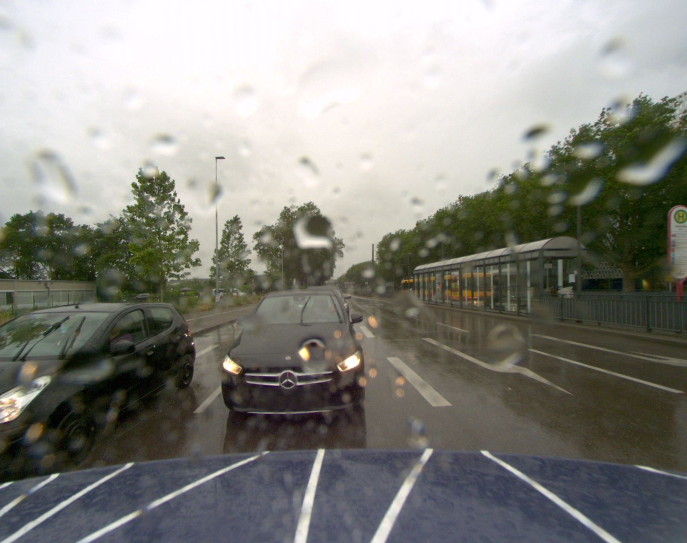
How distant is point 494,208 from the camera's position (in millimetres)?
43641

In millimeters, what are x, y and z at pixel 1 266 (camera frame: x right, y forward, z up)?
(-57582, 49752, 801)

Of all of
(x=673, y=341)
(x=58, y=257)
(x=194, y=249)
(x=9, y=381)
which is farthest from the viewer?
(x=58, y=257)

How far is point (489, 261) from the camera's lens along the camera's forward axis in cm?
1642

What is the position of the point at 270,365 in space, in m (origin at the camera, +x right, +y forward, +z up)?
(-0.82, 3.44, -1.04)

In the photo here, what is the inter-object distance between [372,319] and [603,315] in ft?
28.5

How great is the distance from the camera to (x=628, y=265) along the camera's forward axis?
36.7 metres

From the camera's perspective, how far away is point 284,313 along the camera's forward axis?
19.0 feet

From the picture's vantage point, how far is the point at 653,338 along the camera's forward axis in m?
8.43

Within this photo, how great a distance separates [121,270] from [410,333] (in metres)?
58.9

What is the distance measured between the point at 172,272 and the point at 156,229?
2571 mm

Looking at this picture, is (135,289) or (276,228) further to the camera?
(276,228)

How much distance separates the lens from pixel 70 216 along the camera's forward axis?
60.0 m

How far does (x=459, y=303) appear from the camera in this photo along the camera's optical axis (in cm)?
1982

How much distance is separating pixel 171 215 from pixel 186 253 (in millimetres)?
3354

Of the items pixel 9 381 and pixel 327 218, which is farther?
pixel 327 218

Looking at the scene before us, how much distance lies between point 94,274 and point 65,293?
533 inches

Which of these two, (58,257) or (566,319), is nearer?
(566,319)

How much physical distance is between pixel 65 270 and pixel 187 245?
171 feet

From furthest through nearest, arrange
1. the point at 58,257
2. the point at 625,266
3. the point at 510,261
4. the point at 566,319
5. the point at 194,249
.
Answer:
the point at 58,257 > the point at 625,266 > the point at 194,249 > the point at 510,261 > the point at 566,319

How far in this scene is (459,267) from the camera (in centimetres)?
1984

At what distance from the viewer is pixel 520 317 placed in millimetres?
13852

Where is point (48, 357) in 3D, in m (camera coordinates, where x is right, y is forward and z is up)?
(-3.92, 3.89, -1.13)
